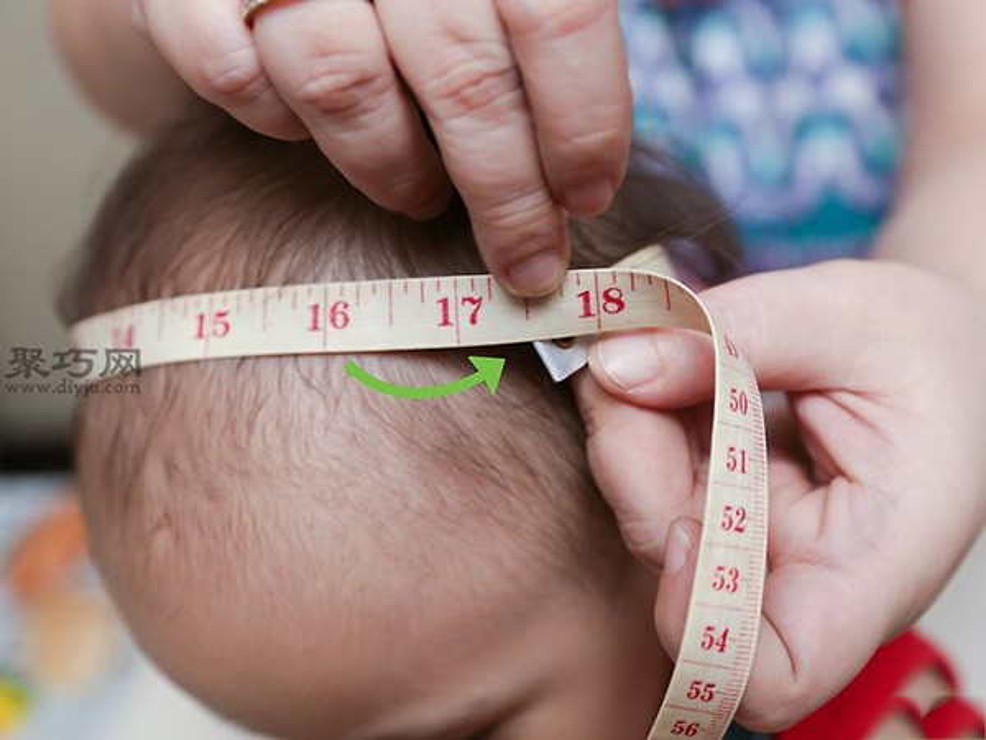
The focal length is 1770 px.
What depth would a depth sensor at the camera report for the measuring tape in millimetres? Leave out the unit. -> 324
